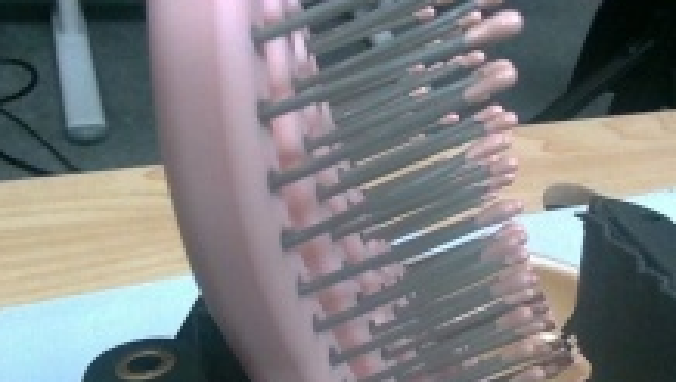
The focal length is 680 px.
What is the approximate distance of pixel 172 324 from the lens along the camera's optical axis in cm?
26.0

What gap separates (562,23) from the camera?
2.084 meters

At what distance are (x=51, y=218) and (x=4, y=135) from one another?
1085mm

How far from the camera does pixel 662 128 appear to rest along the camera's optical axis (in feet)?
1.582

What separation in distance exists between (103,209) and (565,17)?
6.733 ft

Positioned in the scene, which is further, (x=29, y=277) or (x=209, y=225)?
(x=29, y=277)

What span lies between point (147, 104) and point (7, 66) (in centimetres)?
29.1

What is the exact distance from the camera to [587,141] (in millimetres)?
450

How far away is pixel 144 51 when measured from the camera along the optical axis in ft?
5.235

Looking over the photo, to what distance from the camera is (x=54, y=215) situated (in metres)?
0.321

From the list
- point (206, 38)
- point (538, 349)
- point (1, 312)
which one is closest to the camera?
point (206, 38)

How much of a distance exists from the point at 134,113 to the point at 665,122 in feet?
3.721

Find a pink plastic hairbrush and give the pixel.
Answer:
(351, 169)

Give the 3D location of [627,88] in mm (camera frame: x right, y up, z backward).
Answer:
(627, 221, -1423)

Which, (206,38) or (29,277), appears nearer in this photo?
(206,38)

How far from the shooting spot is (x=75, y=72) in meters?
1.403

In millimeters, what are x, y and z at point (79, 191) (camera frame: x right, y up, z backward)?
(-124, -1, -336)

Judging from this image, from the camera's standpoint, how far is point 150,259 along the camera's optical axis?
1.015 feet
